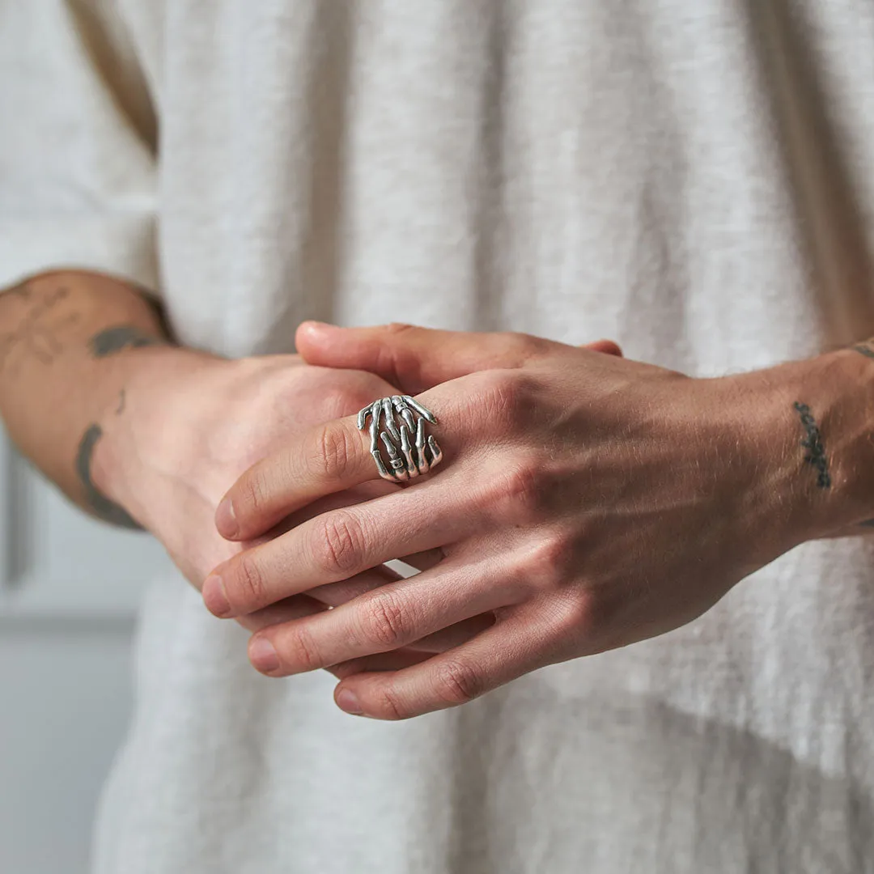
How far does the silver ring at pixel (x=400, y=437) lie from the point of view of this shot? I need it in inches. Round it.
Around 13 inches.
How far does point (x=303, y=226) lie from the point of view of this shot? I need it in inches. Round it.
Around 18 inches.
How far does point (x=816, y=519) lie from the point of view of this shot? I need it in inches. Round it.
Around 14 inches.
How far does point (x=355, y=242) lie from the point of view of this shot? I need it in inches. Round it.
Around 18 inches.
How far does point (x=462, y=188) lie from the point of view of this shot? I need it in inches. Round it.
Around 17 inches.
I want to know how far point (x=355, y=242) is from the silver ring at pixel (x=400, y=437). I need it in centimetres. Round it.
Around 15 centimetres.
